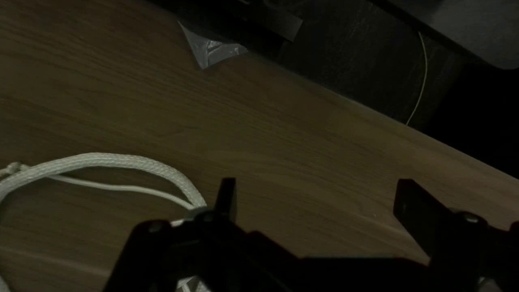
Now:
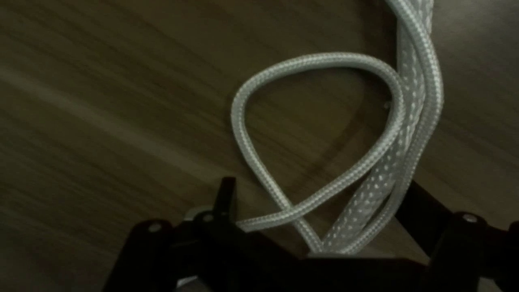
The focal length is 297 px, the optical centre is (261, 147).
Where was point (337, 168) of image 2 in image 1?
hidden
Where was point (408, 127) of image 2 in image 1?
hidden
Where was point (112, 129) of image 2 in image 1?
[82, 267]
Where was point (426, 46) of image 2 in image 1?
hidden
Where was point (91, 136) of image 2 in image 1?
[73, 272]
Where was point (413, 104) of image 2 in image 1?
hidden
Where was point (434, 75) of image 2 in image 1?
hidden
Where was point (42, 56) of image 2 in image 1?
[47, 245]
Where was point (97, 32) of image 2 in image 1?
[70, 233]
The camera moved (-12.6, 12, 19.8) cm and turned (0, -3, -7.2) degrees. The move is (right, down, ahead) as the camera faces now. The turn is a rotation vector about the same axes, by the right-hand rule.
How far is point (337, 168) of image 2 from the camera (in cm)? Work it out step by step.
Same point in image 1: hidden, so can't triangulate
Depth ≈ 16.1 cm
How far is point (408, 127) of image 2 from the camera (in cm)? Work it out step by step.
Same point in image 1: hidden, so can't triangulate
Depth ≈ 14.6 cm
